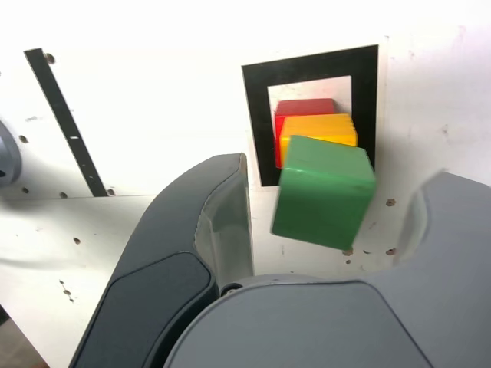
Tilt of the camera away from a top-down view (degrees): 32
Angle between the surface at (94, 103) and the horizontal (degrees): 0
